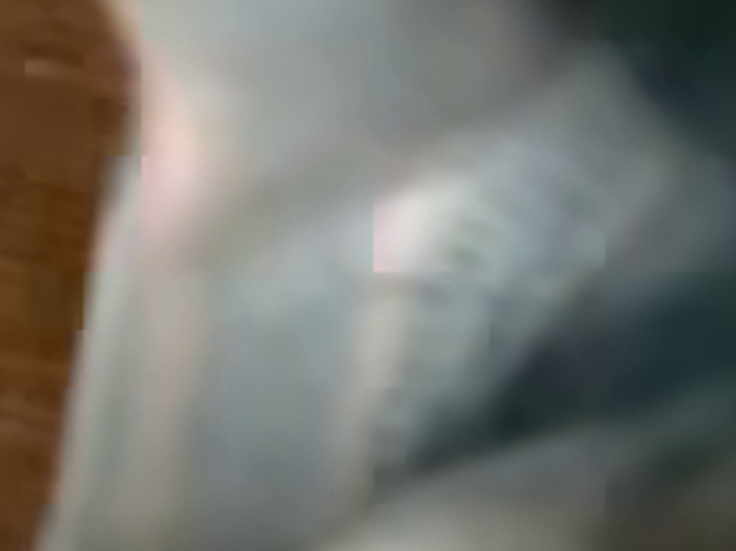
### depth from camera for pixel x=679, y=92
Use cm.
5.8 centimetres

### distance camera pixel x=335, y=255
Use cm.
6.6 centimetres

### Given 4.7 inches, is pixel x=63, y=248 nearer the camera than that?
Yes

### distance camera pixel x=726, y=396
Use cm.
7.5 centimetres

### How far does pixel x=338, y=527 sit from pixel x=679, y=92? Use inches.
1.7 inches

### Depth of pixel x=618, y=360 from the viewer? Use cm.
7.3 centimetres

